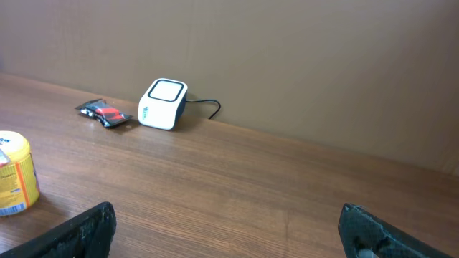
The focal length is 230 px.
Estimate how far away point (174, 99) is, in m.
0.549
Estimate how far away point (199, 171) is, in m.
0.430
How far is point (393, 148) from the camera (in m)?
0.620
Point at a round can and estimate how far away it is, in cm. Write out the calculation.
Pixel: (19, 189)
Edge pixels: (19, 134), (19, 211)
Size in the image = 211 - 134 = 77 px
True size: about 9.7 cm
Depth = focal length * true size / size in the image = 230 * 9.7 / 77 = 29.0 cm
